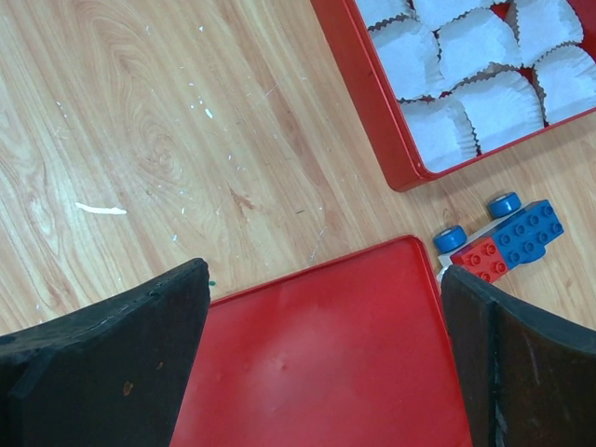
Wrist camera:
Q1. How far do the fingertips need to slide left or right to match up with the red lid at (322, 363)?
A1. 0.3 inches left

Q2. How much distance separates the camera from the red lid at (322, 363)?
A2. roughly 12.5 inches

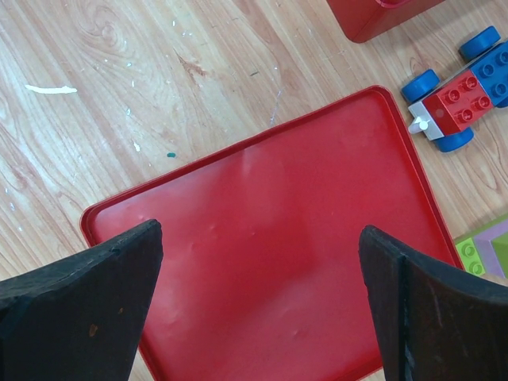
Q3. How far do the fingertips need to slide left or right to match up with the flat red lid at (297, 159)?
A3. 0.9 inches right

Q4. How much distance separates the camera from the flat red lid at (297, 159)?
A4. roughly 10.3 inches

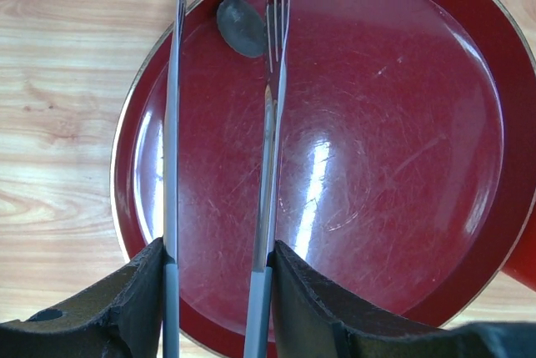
Q5. How far do the fingertips need to slide left or right to match up with the round dark red plate at (379, 167)?
A5. 4.7 inches right

Q6. How much distance separates the camera from the round dark red plate at (379, 167)?
A6. roughly 10.5 inches

